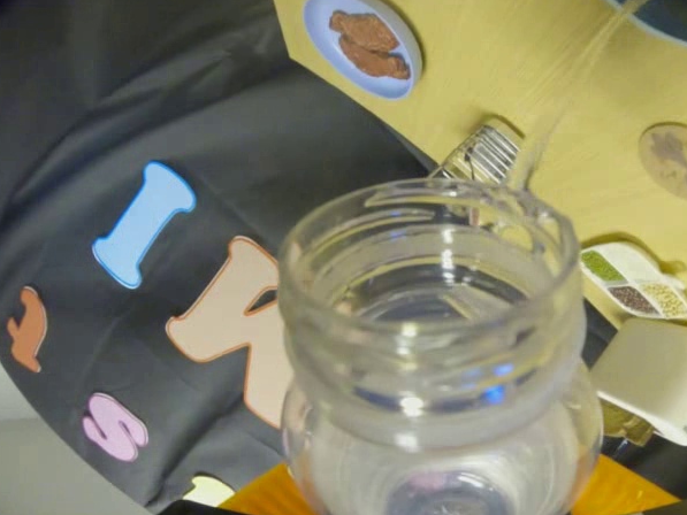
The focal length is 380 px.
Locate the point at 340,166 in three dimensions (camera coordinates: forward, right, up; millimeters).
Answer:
(739, -14, 208)

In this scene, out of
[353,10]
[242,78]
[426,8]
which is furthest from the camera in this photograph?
[242,78]

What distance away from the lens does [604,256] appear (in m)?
0.375

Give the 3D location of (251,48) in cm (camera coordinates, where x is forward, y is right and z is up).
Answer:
(70.6, -24.6, 52.6)

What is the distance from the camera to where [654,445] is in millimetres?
560

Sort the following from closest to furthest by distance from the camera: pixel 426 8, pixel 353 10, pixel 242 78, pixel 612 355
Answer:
1. pixel 426 8
2. pixel 353 10
3. pixel 612 355
4. pixel 242 78

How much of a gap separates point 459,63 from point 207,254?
62.2cm

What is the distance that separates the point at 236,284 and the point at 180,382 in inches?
11.56

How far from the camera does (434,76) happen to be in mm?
370

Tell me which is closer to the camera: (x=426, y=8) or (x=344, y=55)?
(x=426, y=8)

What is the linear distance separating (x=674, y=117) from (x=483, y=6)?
17.9 cm

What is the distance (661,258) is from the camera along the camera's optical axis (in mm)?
308

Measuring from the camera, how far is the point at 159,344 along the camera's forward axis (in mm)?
761

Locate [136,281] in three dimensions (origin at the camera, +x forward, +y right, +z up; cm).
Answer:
(77.4, -48.6, -4.8)

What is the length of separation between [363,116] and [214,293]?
50.5 centimetres

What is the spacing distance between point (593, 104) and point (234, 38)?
0.786 meters

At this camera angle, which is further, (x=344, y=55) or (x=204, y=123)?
(x=204, y=123)

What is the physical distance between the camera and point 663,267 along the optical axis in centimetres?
31.5

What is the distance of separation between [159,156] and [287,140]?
1.017 ft

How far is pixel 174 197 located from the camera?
76.4 centimetres

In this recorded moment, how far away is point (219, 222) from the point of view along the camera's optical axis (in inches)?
29.78

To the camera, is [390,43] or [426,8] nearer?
[426,8]

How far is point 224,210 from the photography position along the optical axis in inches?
29.78
